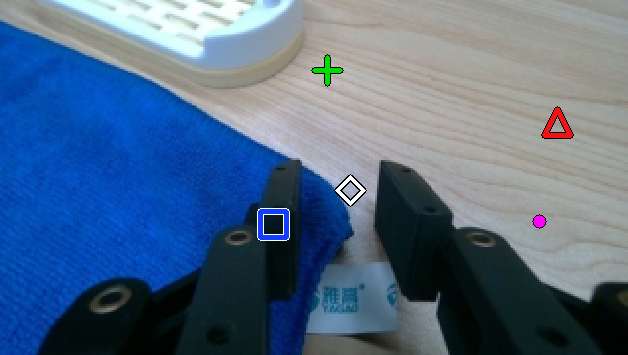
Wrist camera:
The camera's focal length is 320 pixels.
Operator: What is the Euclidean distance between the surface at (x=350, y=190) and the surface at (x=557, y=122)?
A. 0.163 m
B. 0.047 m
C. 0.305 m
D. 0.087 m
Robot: D.
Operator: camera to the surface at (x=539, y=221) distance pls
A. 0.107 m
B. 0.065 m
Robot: A.
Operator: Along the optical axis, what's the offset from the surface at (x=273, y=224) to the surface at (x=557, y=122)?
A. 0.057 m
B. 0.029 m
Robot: A.
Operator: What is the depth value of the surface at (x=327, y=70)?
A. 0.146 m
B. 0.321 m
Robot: A.
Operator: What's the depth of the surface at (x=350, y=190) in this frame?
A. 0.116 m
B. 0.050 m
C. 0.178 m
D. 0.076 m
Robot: A.
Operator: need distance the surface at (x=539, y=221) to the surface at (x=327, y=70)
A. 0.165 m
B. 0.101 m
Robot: B.
